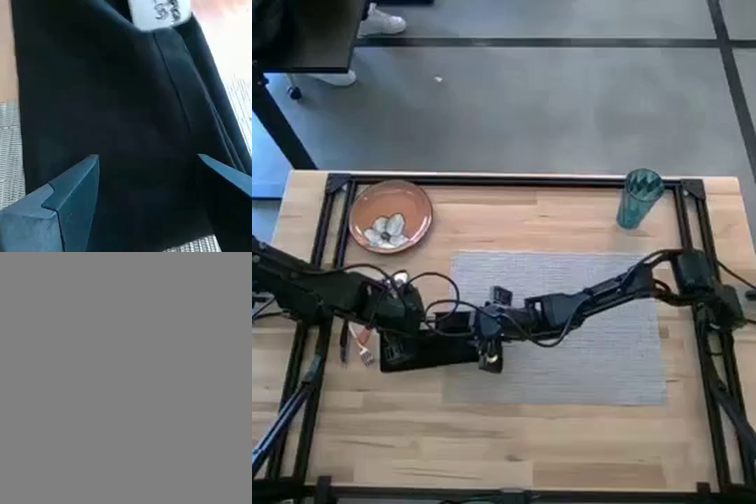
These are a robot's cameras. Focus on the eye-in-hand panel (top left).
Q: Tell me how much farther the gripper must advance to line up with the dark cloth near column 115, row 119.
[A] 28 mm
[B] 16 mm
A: A
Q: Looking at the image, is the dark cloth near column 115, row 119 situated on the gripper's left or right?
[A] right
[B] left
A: B
